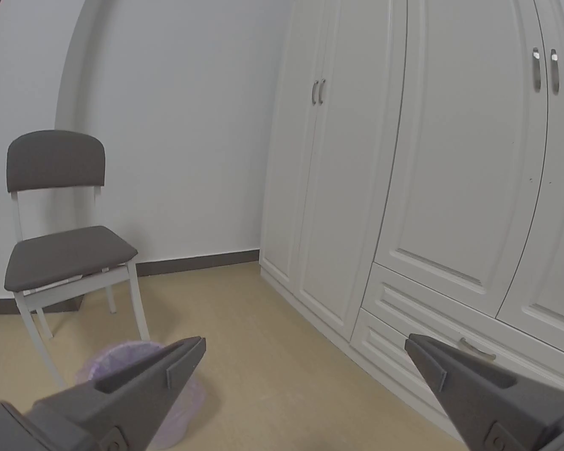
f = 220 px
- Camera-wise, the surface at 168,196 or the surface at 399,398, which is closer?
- It's the surface at 399,398.
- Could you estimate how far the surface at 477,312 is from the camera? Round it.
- 40 centimetres or so.
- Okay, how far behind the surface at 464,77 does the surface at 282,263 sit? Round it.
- 79 centimetres more distance.
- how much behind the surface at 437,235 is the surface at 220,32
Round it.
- 55 centimetres farther.
